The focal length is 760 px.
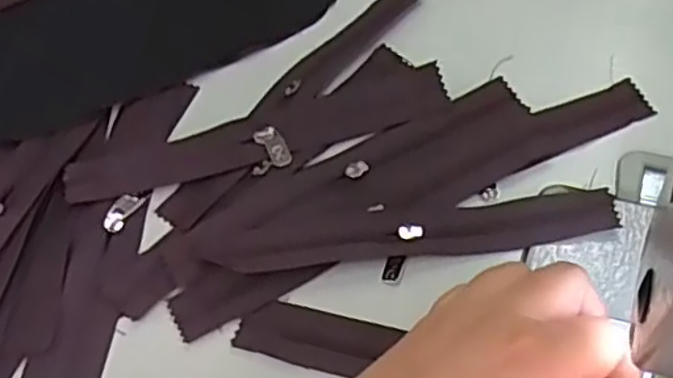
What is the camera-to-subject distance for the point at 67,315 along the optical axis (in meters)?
0.336

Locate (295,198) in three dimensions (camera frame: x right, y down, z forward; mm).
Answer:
(-19, 5, 356)

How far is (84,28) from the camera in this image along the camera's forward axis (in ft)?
1.500

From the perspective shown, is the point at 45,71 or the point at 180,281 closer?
the point at 180,281

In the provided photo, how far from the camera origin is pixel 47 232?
1.174 ft

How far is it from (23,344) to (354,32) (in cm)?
22.6

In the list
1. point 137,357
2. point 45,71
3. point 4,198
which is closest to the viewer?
point 137,357

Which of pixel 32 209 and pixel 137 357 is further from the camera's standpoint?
pixel 32 209

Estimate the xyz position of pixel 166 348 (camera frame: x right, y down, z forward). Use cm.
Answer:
(-7.1, 6.8, 32.4)

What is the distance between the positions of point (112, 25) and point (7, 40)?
5.7 cm

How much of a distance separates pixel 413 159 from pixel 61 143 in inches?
6.91

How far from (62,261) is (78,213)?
25mm

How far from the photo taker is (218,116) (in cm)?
39.5

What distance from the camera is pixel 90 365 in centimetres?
32.5

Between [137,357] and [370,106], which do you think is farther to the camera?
[370,106]

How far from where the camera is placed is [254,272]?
1.066 feet

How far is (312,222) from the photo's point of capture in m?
0.344

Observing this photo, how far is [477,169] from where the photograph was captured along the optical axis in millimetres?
354

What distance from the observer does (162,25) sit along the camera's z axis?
47.8 cm

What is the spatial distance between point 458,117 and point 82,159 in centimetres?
18.6

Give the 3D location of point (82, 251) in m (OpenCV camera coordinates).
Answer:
(-0.114, 0.028, 0.351)

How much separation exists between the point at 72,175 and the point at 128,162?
26mm

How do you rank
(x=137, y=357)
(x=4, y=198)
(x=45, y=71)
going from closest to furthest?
(x=137, y=357) → (x=4, y=198) → (x=45, y=71)
